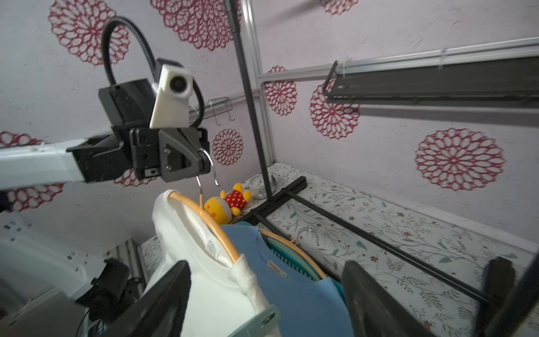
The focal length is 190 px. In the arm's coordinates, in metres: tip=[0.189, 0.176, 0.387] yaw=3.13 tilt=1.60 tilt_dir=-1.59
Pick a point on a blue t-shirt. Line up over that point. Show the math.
Blue t-shirt: pixel (309, 303)
Going straight down, the gripper lands: below the image
Gap right in the image ~ 0.021 m
Gap up in the image ~ 0.129 m
Image right, in the arm's axes = (cos(yaw), sin(yaw)) = (cos(3.13), sin(3.13)) = (-1.000, 0.012)
Image up, in the arm's axes = (-sin(yaw), cos(yaw)) = (-0.012, -1.000)
Move = gap right * image right + gap up * image up = 0.021 * (-1.000, 0.012) + 0.129 * (-0.012, -1.000) = (-0.023, -0.129) m
Goal = tip + move = (0.189, 0.176) + (-0.023, -0.129) = (0.166, 0.047) m
Length of the move = sqrt((-0.023)**2 + (-0.129)**2) = 0.131 m
Already lined up (within 0.02 m)? 0.131 >= 0.02, so no
